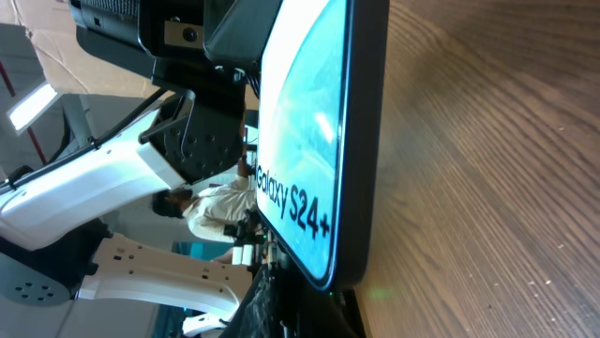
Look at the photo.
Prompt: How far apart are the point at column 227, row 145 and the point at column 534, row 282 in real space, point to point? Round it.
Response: Around 22 centimeters

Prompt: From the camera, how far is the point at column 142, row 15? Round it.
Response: Around 13 centimeters

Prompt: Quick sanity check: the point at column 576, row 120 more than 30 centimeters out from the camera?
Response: No

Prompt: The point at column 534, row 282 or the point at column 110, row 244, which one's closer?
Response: The point at column 534, row 282

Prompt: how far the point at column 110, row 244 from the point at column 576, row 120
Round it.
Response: Around 43 centimeters

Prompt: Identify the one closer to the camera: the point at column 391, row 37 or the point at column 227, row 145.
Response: The point at column 227, row 145

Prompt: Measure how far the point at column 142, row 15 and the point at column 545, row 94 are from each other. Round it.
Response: Around 22 centimeters

